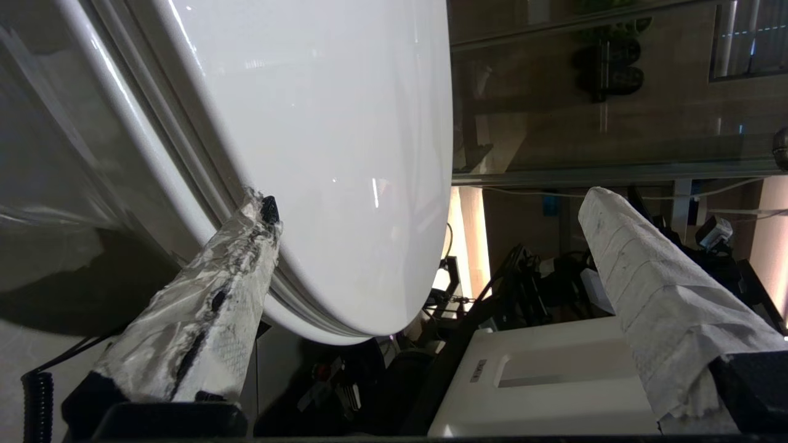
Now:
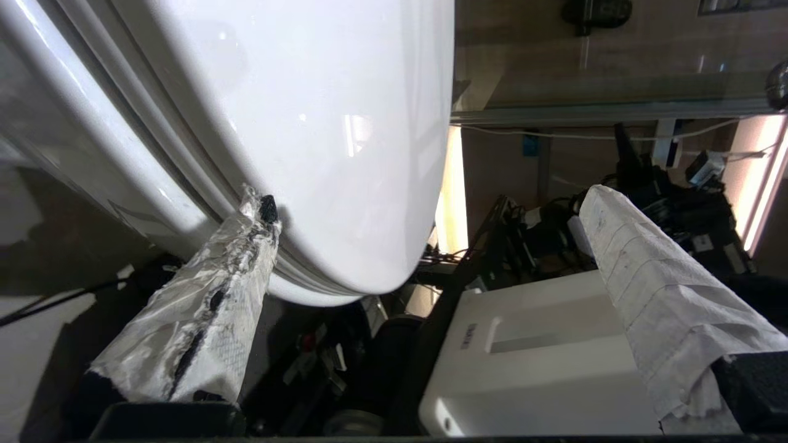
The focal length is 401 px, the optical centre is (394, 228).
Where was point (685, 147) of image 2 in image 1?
[709, 205]
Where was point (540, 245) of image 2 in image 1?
[553, 295]
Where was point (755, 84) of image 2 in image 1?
[768, 145]
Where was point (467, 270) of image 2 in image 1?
[481, 309]
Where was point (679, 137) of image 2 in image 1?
[701, 195]
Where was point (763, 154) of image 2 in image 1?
out of view
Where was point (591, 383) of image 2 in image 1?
[585, 408]
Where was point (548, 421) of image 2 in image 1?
out of view
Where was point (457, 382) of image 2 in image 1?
[465, 411]
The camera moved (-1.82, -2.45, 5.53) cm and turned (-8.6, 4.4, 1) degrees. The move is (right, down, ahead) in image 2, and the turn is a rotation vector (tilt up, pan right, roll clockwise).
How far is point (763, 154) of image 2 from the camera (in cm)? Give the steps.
Same point in image 1: out of view, so can't triangulate
Depth by eye ≈ 120.1 cm
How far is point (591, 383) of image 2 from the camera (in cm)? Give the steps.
Same point in image 1: (585, 408)
Lens distortion: small
Corrected for the turn = (585, 408) rotated by (8.6, -4.4, -1) degrees = (542, 333)
Shift in y = 333 - 383 = -50 px
Pixels from centre = 333 - 228 = 105 px
Depth = (focal length · move down - pixels from centre · move ahead) / shift = (401 · (-2.45) - 105 · 5.53) / (-50) = (-982.45 - 580.65) / (-50) = -1563.1 / (-50) = 31.3 cm
